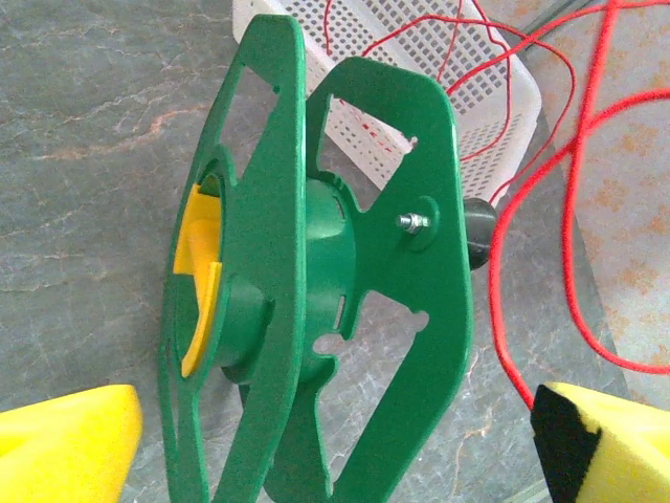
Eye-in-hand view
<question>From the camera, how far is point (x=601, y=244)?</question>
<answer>About 0.720 metres.</answer>
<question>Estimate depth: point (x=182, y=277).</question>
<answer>About 0.266 metres.</answer>
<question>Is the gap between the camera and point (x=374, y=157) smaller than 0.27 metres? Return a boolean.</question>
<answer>False</answer>
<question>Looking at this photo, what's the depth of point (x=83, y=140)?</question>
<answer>About 0.334 metres.</answer>
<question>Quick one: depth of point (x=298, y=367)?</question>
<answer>About 0.115 metres.</answer>
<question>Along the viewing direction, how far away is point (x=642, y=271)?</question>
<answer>About 0.670 metres.</answer>
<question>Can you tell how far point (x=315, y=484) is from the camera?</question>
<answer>About 0.200 metres.</answer>
